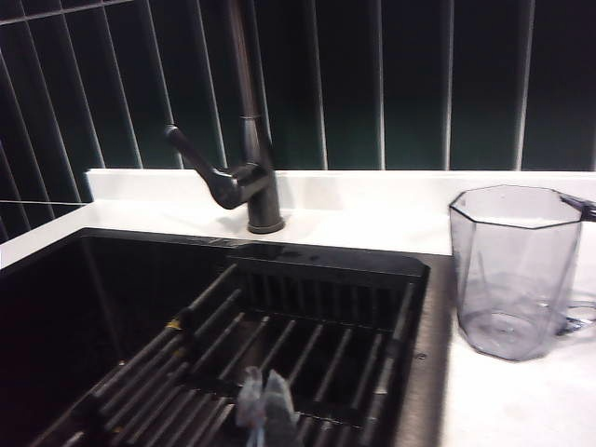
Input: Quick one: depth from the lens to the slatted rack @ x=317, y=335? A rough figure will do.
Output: 44 cm
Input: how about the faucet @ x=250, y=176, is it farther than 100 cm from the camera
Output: no
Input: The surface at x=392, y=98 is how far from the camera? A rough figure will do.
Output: 50 cm
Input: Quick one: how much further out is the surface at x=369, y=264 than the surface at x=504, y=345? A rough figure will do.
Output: 14 cm
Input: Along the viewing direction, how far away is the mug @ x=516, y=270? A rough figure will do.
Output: 25 cm
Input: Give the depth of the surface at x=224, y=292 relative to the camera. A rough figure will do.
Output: 45 cm
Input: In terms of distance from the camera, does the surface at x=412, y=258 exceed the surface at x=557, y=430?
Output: yes
